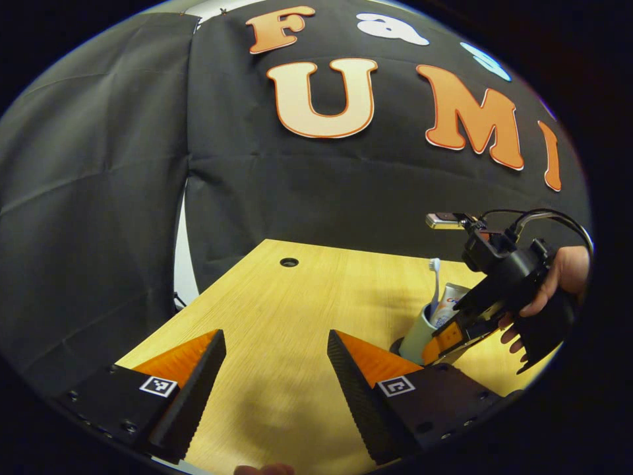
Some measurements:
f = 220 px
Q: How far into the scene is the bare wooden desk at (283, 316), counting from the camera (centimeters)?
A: ~40.3 cm.
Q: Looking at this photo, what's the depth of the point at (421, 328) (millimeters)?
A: ~285 mm.
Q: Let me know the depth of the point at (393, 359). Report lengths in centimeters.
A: ~10.0 cm.
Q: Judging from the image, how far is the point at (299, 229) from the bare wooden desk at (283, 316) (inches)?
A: ~16.3 in.
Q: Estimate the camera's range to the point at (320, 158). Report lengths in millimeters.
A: ~624 mm.
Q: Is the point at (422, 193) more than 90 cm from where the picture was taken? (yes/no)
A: No.
